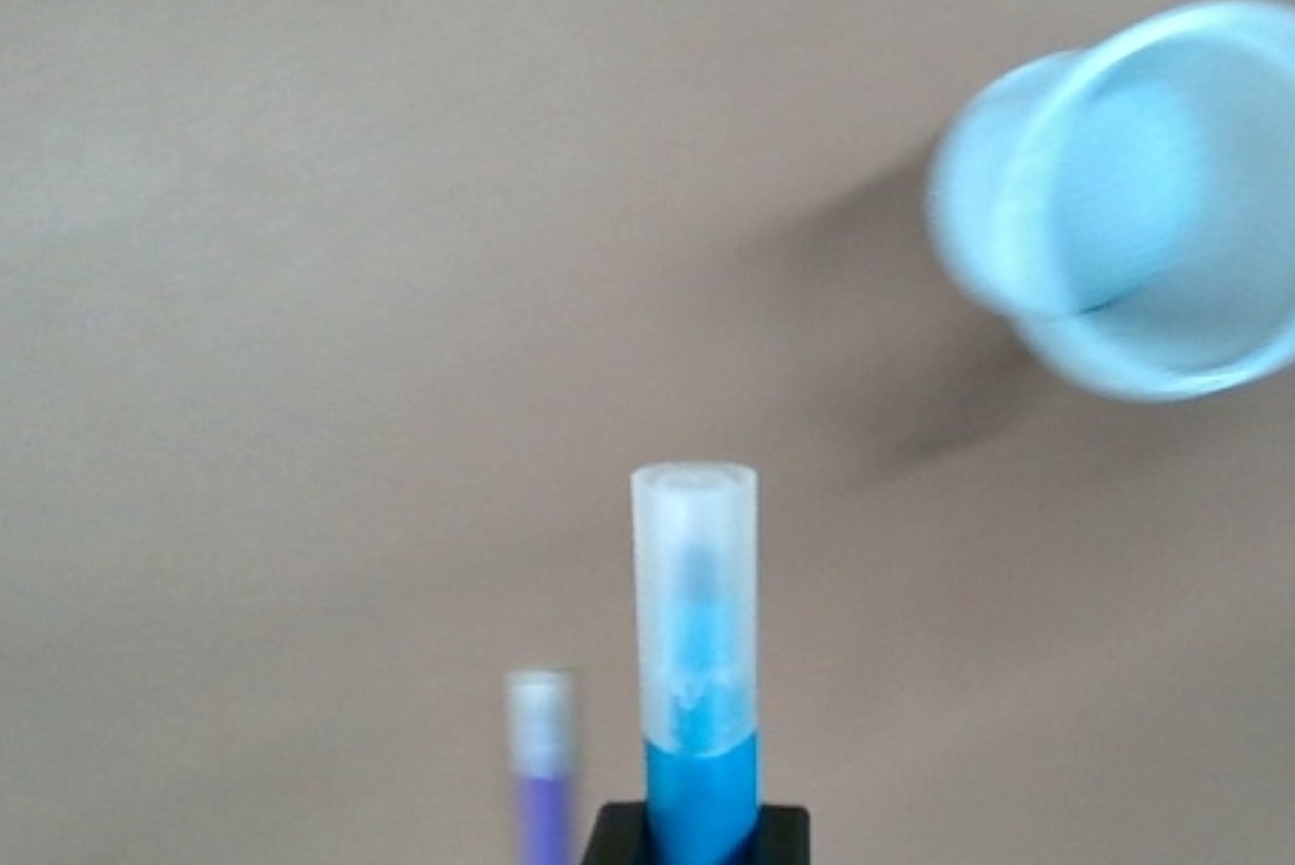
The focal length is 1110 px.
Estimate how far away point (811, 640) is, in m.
0.389
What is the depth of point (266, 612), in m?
0.368
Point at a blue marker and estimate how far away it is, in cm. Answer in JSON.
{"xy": [691, 726], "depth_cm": 14.1}
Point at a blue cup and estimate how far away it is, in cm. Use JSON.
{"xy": [1168, 198], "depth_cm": 35.0}
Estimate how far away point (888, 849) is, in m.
0.415
